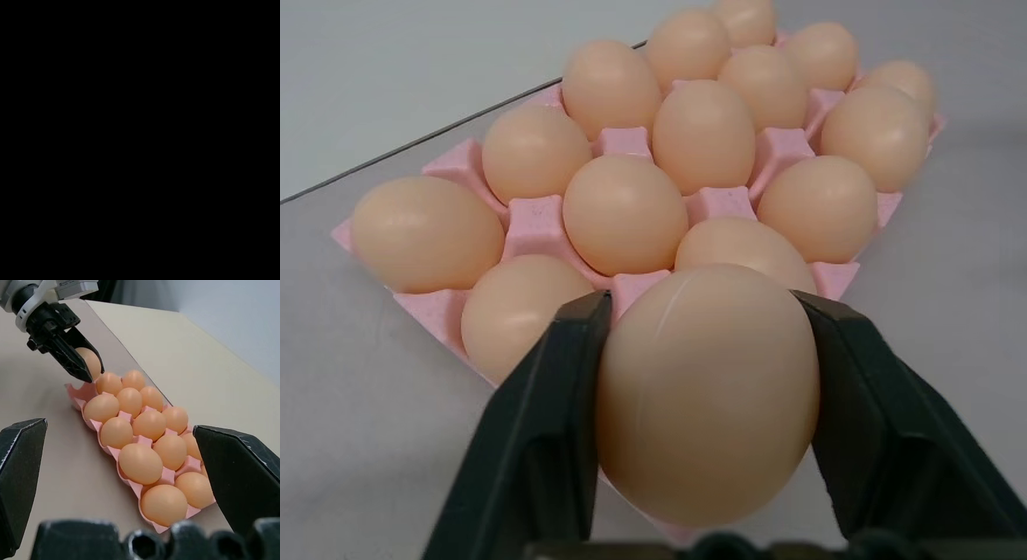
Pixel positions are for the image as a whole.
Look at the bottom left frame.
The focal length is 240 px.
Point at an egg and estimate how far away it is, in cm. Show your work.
Pixel: (91, 361)
Edges: (83, 348), (99, 376)
Span in the image = √((99 − 83)² + (376 − 348)²) = 32 px
Actual span ≈ 4.2 cm
Depth = focal length × actual span ÷ span in the image = 240 × 4.2 ÷ 32 = 31.5 cm
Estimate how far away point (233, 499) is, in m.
0.076
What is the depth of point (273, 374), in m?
0.638
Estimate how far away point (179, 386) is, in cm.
49.6
